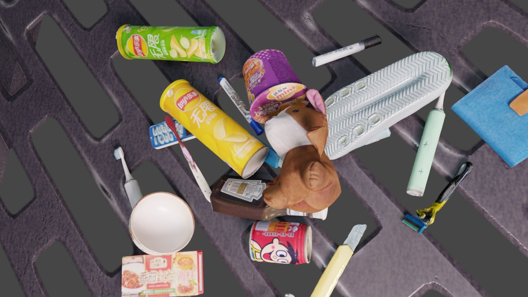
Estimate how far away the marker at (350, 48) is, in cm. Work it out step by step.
Opposite edges: (311, 63), (381, 38)
Real size across the line of sight ~ 13.6 cm
Apparent size = sqrt((381 - 311)**2 + (63 - 38)**2) = 74 px
Focal length ~ 380 px
Distance = focal length * real size / apparent size = 380 * 13.6 / 74 = 69.8 cm
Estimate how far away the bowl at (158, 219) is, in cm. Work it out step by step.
Opposite edges: (129, 223), (195, 223)
Real size across the line of sight ~ 11.8 cm
Apparent size = 195 - 129 = 66 px
Distance = focal length * real size / apparent size = 380 * 11.8 / 66 = 67.9 cm
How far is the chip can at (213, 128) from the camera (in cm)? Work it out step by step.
Opposite edges: (167, 88), (260, 167)
Real size across the line of sight ~ 22.0 cm
Apparent size = sqrt((260 - 167)**2 + (167 - 88)**2) = 122 px
Distance = focal length * real size / apparent size = 380 * 22.0 / 122 = 68.5 cm
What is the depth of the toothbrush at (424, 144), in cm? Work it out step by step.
Opposite edges: (442, 93), (413, 195)
Real size across the line of sight ~ 17.5 cm
Apparent size = sqrt((442 - 413)**2 + (195 - 93)**2) = 106 px
Distance = focal length * real size / apparent size = 380 * 17.5 / 106 = 62.7 cm
